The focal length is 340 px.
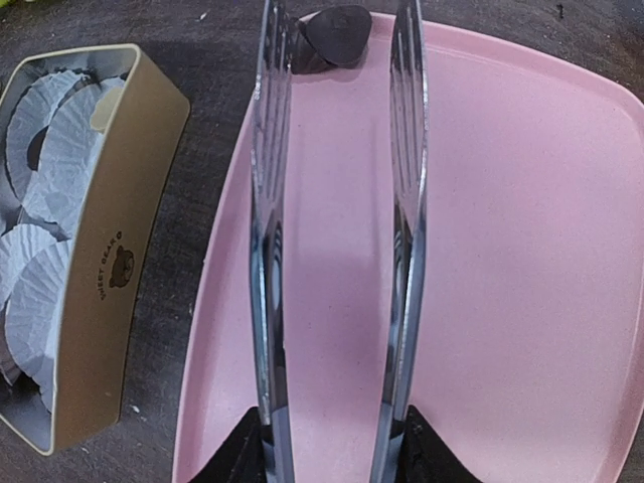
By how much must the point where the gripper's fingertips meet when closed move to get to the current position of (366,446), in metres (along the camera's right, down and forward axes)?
(0.016, 0.035, 0.037)

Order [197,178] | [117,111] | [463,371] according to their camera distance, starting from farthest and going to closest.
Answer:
[197,178] > [463,371] > [117,111]

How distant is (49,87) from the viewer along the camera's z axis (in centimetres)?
14.9

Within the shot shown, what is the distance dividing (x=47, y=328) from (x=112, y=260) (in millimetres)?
81

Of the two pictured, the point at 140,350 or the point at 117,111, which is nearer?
the point at 117,111

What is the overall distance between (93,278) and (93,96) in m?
0.111

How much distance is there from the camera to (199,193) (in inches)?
6.07

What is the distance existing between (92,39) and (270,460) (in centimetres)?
28.3

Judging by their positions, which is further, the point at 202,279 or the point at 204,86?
the point at 204,86

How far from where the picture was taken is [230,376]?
13.9cm

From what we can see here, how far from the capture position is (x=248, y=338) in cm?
14.0

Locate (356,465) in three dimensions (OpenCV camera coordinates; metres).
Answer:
(0.013, 0.100, 0.128)

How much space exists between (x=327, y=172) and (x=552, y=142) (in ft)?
0.371

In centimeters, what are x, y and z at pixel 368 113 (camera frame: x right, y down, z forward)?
(1.9, -5.8, 14.9)

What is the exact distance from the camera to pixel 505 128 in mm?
142

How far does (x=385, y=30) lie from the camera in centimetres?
15.1

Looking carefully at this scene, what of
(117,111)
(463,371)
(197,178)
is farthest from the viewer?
(197,178)

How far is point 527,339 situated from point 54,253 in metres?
0.237

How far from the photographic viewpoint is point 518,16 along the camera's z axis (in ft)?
0.499

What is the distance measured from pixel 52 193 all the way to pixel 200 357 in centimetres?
12.1

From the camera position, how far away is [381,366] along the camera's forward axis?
13.4cm

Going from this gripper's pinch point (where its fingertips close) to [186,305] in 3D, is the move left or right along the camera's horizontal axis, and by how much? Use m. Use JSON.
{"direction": "left", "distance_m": 0.067}

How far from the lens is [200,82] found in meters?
0.164

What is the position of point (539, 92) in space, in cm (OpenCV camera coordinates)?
(11.1, -7.6, 14.2)

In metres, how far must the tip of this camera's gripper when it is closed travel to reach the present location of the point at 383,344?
0.050

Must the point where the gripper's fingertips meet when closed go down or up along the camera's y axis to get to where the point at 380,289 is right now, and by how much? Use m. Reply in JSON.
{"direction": "up", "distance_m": 0.034}

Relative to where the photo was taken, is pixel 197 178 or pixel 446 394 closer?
pixel 446 394
